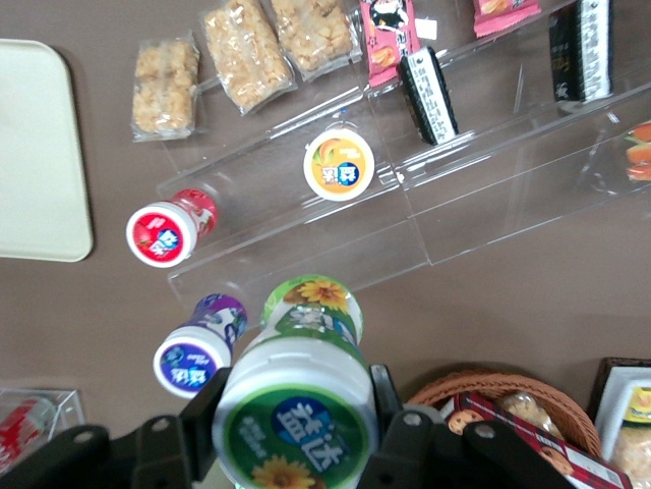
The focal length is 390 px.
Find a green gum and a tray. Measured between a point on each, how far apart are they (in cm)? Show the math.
Green gum: at (302, 393), depth ≈ 11.5 cm
Tray: at (42, 153), depth ≈ 48.7 cm
Gap in the image plane ≈ 38.7 cm
Depth gap = 48.7 − 11.5 = 37.2 cm
Total distance = √(gap in the image plane² + depth gap²) = √(38.7² + 37.2²) = 53.7 cm
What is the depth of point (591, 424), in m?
0.502
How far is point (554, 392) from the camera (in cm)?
49.3
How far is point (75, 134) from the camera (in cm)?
47.5
